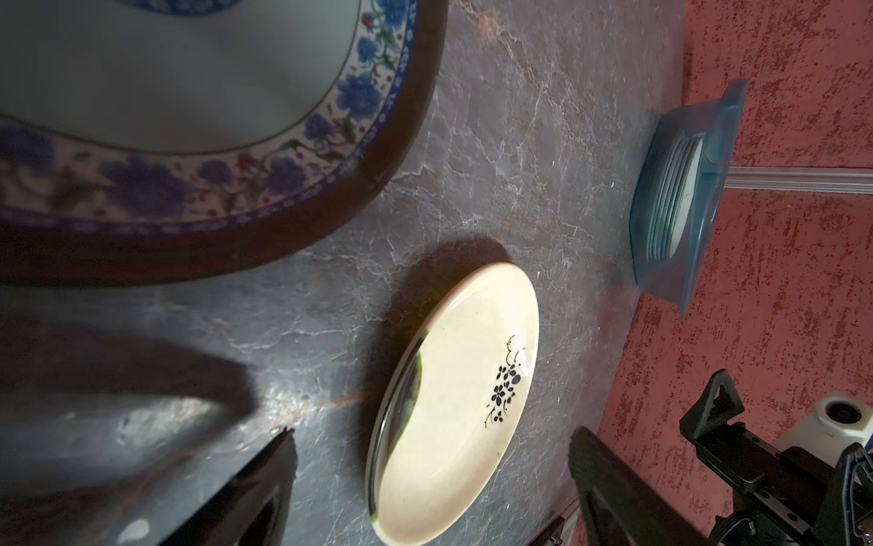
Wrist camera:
Measured sideways from the fingers, the position of the plate at <453, 404> is 1.4 cm right.
Along where the gripper points, the separation between its tips and the plate at <453, 404> is 7.4 cm.
